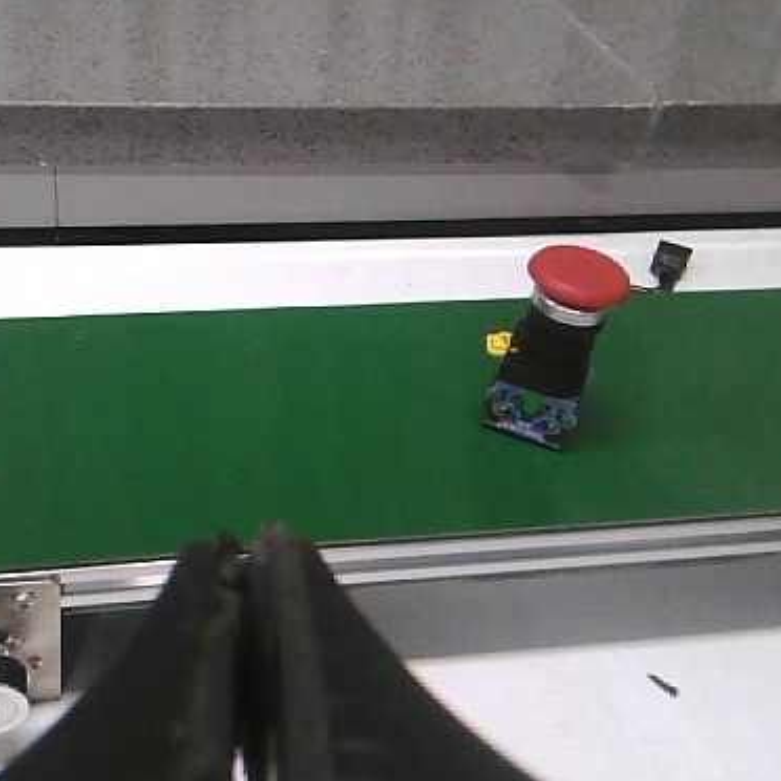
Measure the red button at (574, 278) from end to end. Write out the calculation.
Physical span ~ 3.8 cm
Edges: (532, 278), (628, 278)
Span in the image = 628 - 532 = 96 px
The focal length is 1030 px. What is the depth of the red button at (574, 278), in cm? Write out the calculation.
Depth = focal length * physical span / span in the image = 1030 * 3.8 / 96 = 40.8 cm
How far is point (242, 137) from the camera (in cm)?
62.5
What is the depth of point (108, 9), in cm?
72.0
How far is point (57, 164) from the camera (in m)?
0.619
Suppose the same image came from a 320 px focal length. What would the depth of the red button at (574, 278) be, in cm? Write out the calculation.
Depth = focal length * physical span / span in the image = 320 * 3.8 / 96 = 12.7 cm
